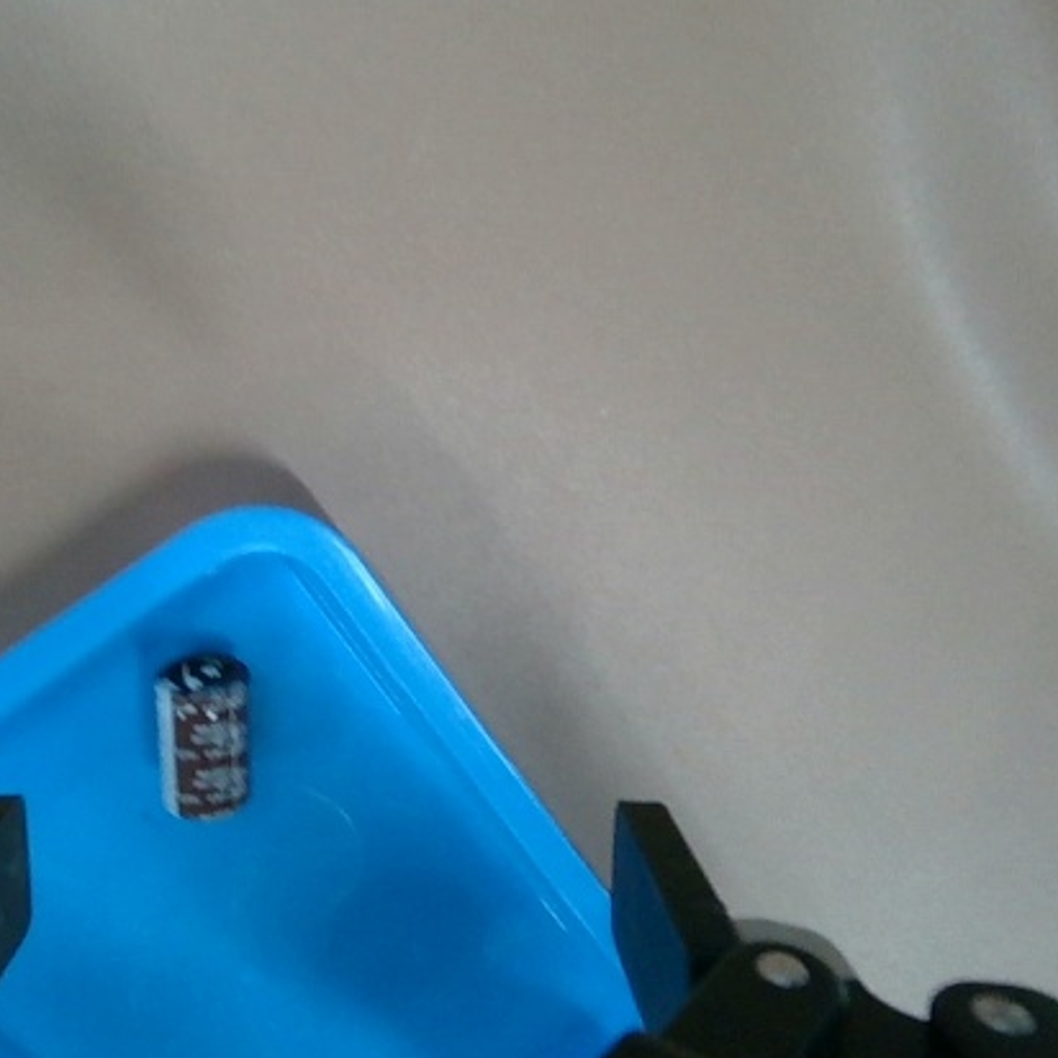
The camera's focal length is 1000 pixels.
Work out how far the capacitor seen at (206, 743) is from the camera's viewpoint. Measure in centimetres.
31.3

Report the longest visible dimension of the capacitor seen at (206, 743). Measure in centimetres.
5.2

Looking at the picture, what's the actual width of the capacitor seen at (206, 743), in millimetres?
28

